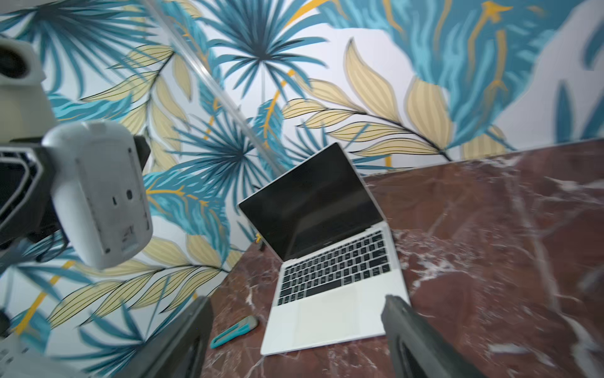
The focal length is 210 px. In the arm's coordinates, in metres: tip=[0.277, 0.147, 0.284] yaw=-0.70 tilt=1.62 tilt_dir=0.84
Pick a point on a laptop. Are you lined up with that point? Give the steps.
Laptop: pixel (315, 214)
Spot straight below the gripper: below the picture
Offset right in the picture ≈ -0.068 m
Offset up in the picture ≈ 0.380 m
Picture right, in the arm's axes = (cos(yaw), sin(yaw)) = (cos(-0.70), sin(-0.70)) = (0.765, -0.644)
Picture up, in the arm's axes = (-sin(yaw), cos(yaw)) = (0.644, 0.765)
Move = offset right × picture right + offset up × picture up = -0.068 × (0.765, -0.644) + 0.380 × (0.644, 0.765) = (0.193, 0.334) m
Goal = tip + move = (0.277, 0.147) + (0.193, 0.334) = (0.470, 0.481) m
Distance to move = √(0.193² + 0.334²) = 0.386 m
Lined up (within 0.02 m)? 0.386 ≥ 0.02, so no
